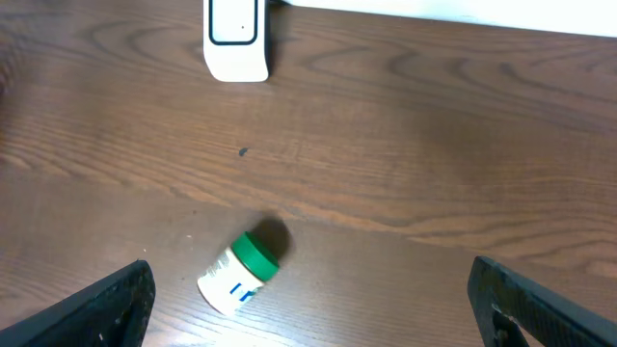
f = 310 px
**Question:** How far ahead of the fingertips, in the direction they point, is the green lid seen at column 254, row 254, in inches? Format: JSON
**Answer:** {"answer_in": 9.0}

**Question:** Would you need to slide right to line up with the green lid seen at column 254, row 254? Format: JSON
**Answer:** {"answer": false}

